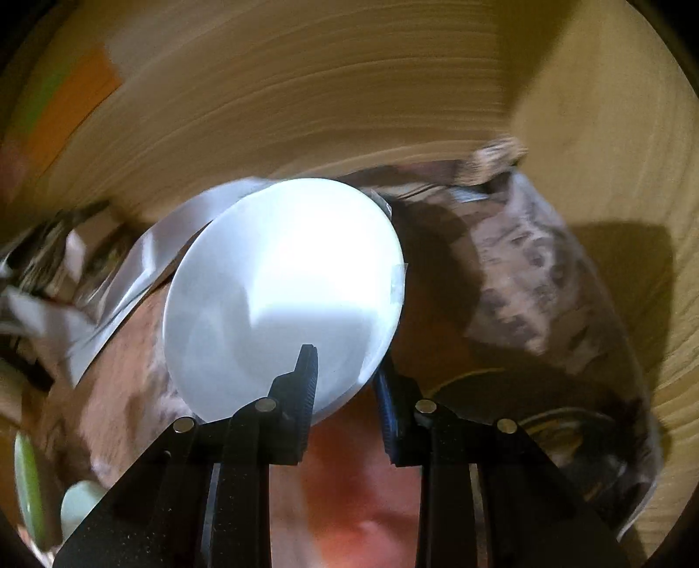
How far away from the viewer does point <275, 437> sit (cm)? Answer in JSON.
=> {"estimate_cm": 7}
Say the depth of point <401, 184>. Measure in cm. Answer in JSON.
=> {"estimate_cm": 24}
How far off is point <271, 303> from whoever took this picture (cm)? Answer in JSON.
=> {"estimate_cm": 18}
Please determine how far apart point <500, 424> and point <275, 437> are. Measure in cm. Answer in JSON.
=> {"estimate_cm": 7}
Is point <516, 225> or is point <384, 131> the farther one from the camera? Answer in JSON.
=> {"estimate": "point <384, 131>"}
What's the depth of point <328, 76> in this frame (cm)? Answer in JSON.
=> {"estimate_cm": 18}
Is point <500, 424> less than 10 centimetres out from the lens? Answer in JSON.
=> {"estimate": true}
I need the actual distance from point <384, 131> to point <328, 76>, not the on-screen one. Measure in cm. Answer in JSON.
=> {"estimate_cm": 8}
